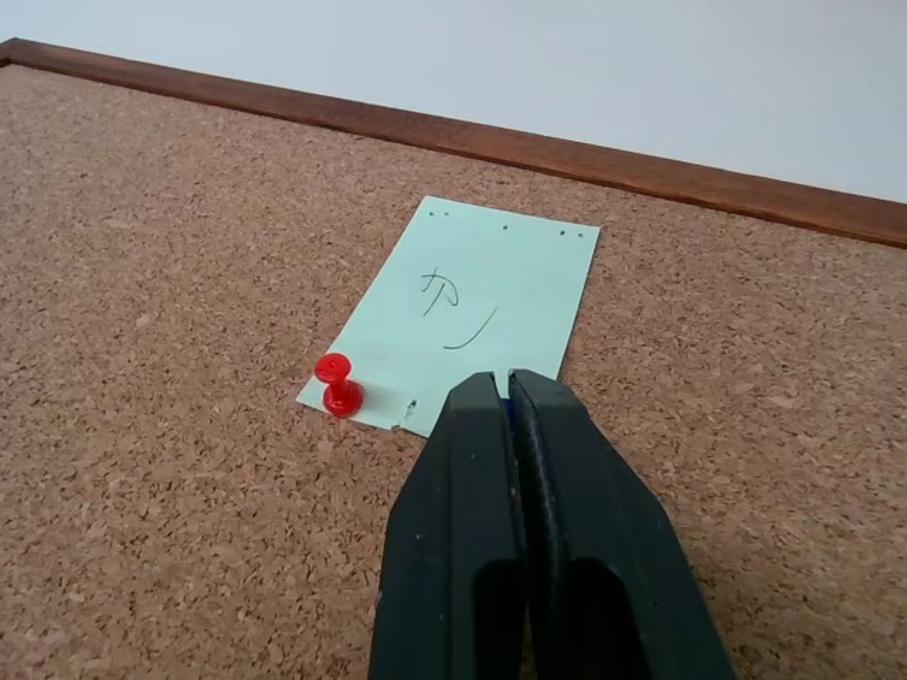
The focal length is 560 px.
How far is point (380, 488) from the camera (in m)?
0.104
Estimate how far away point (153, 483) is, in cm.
10.6
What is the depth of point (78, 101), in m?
0.217
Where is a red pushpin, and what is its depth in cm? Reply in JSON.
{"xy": [336, 386], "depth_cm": 11.0}
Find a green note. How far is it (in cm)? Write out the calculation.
Pixel: (469, 310)
Edge pixels: (366, 292), (566, 350)
Apparent span = √((566 - 366)² + (350 - 292)²) = 208 px
True span ≈ 5.1 cm
Depth = focal length · true span / apparent span = 560 · 5.1 / 208 = 13.7 cm
